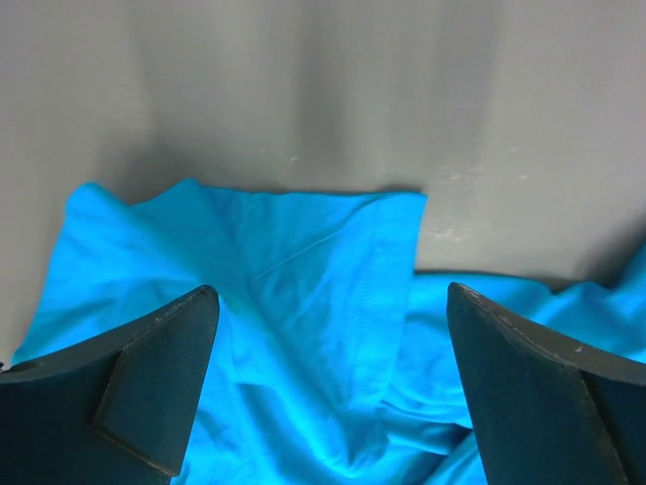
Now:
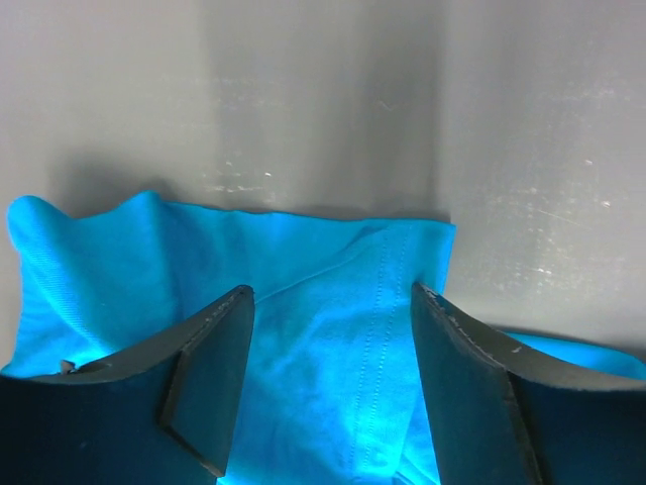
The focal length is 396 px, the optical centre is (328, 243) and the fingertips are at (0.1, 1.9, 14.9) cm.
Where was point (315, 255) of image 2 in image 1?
[323, 225]
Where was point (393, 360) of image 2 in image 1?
[383, 304]
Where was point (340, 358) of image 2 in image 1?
[343, 307]
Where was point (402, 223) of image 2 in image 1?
[388, 196]
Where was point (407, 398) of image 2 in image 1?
[395, 333]
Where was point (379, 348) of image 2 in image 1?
[373, 296]
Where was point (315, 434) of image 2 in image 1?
[320, 376]
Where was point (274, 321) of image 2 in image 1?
[289, 282]
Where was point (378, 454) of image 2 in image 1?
[372, 383]
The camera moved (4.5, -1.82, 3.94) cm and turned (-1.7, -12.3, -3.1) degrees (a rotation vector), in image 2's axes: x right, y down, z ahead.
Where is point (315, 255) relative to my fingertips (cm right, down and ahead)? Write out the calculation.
Match in image 1: (323, 225)
Lens distortion: small
With the camera's turn undone = (323, 225) rotated by (1.7, 12.3, 3.1) degrees = (410, 215)
Parallax in x = 410 − 315 = 95 px
Pixels from centre = 410 − 328 = 82 px
Depth = (focal length × move right − pixels from centre × move ahead) / parallax = (396 × 4.5 − 82 × 3.94) / 95 = (1782 − 323.08) / 95 = 1458.92 / 95 = 15.4 cm
Right of the camera = (x − centre x) × depth / focal length = (315 − 328) × 15.4 / 396 = -0.5 cm
Down from the camera = (y − centre y) × depth / focal length = (255 − 243) × 15.4 / 396 = 0.5 cm
From the fingertips = (right, down, depth) − fingertips = (-0.5, 0.5, 15.4) − (0.1, 1.9, 14.9) = (-0.6, -1.4, 0.5) cm
Between the fingers? maybe
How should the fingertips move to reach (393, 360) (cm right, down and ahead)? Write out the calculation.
Match in image 1: (383, 304)
Lens distortion: small
With the camera's turn undone = (383, 304) rotated by (1.7, 12.3, 3.1) degrees = (470, 300)
Parallax in x = 470 − 393 = 77 px
Pixels from centre = 470 − 328 = 142 px
Depth = (focal length × move right − pixels from centre × move ahead) / parallax = (396 × 4.5 − 142 × 3.94) / 77 = (1782 − 559.48) / 77 = 1222.52 / 77 = 15.9 cm
Right of the camera = (x − centre x) × depth / focal length = (393 − 328) × 15.9 / 396 = 2.6 cm
Down from the camera = (y − centre y) × depth / focal length = (360 − 243) × 15.9 / 396 = 4.7 cm
From the fingertips = (right, down, depth) − fingertips = (2.6, 4.7, 15.9) − (0.1, 1.9, 14.9) = (2.5, 2.8, 1.0) cm
Between the fingers? no
